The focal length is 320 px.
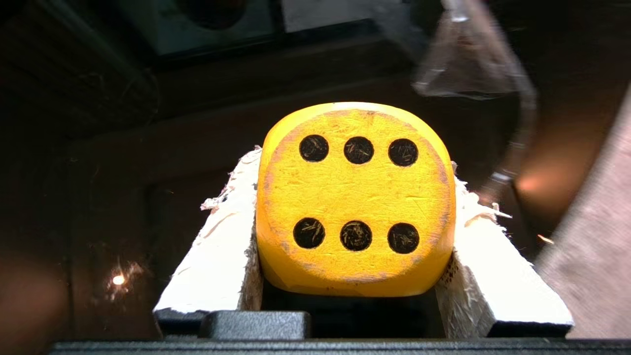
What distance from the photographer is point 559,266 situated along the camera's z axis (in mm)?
559

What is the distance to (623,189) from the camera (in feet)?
1.940

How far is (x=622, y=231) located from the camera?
0.571 meters

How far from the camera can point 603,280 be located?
551 mm

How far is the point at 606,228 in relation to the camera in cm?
57.3
